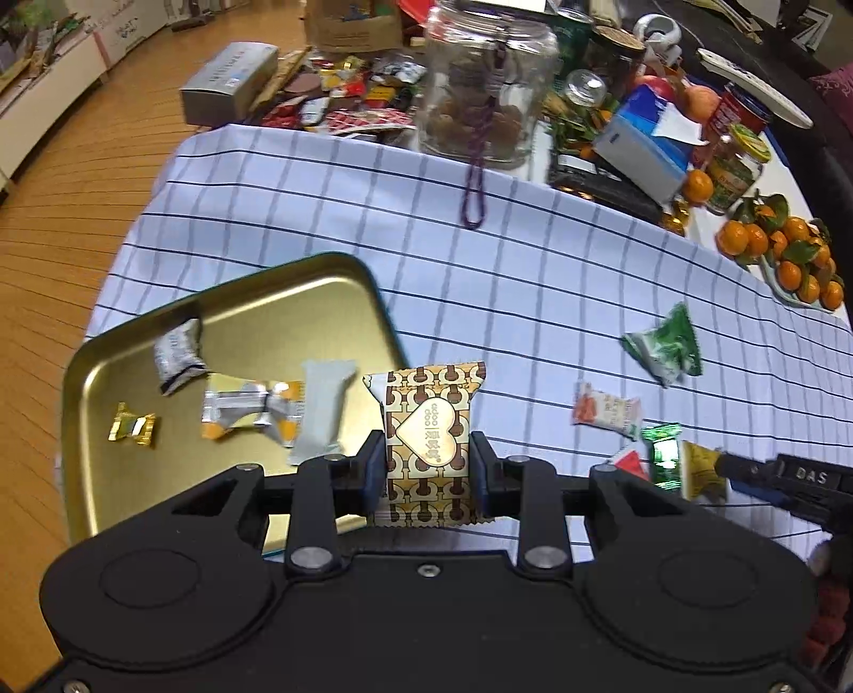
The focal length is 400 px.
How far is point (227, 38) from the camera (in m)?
1.16
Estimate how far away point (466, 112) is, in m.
0.32
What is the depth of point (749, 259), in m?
0.37
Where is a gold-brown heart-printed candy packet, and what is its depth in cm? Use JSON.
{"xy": [425, 403], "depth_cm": 14.7}
